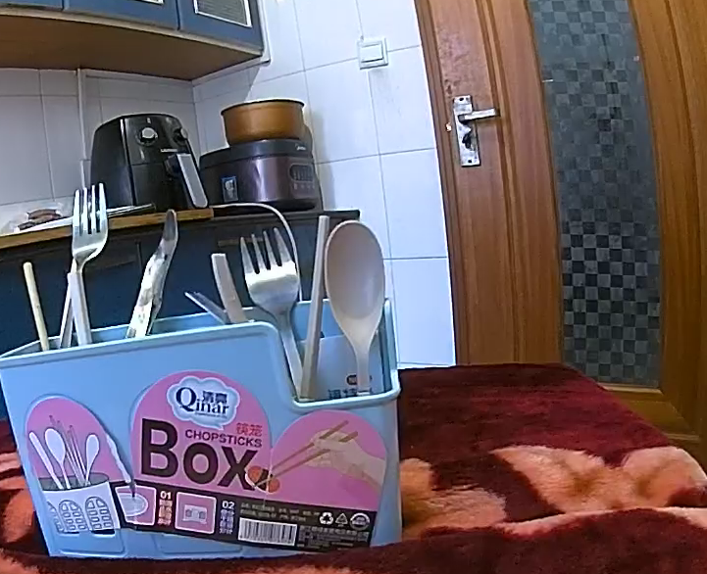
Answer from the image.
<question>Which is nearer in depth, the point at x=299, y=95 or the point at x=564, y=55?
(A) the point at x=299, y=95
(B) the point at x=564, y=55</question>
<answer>B</answer>
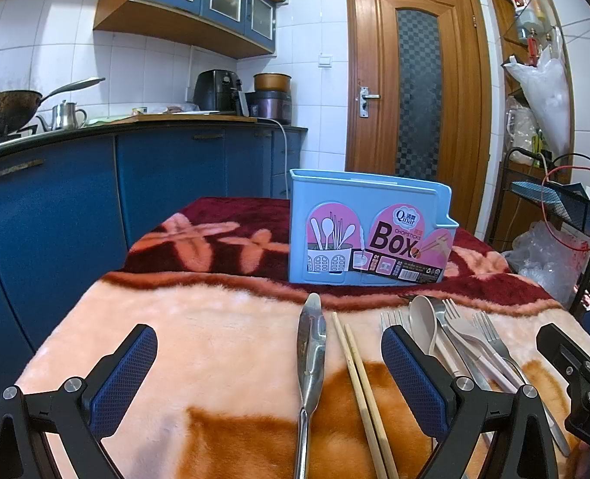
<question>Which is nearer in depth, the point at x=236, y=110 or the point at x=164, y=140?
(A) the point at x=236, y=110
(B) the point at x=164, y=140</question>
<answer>B</answer>
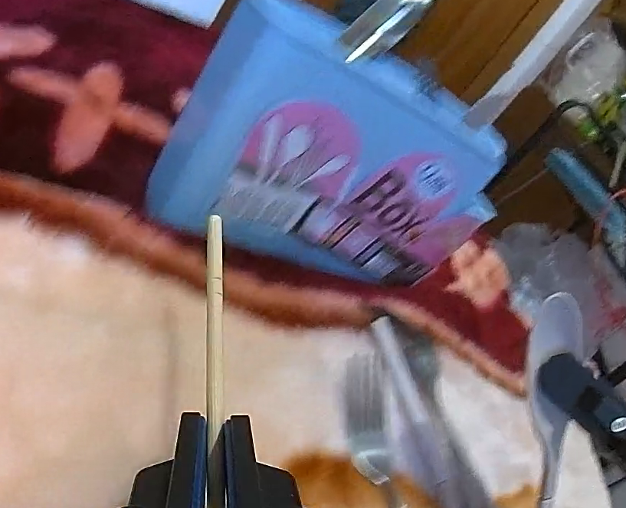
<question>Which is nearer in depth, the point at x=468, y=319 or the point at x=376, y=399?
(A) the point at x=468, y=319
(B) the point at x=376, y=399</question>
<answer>B</answer>
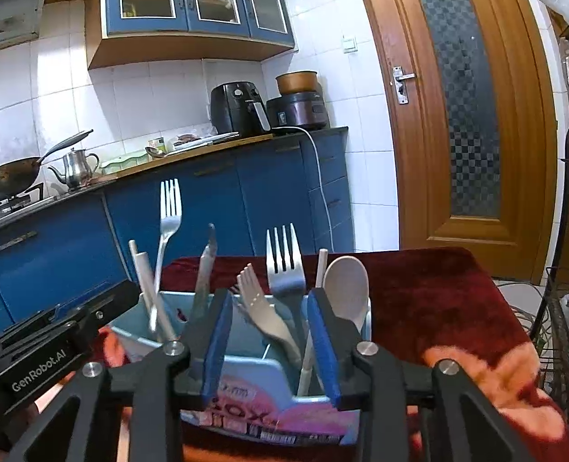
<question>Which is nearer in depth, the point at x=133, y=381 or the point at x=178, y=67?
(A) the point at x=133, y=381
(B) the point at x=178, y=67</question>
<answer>A</answer>
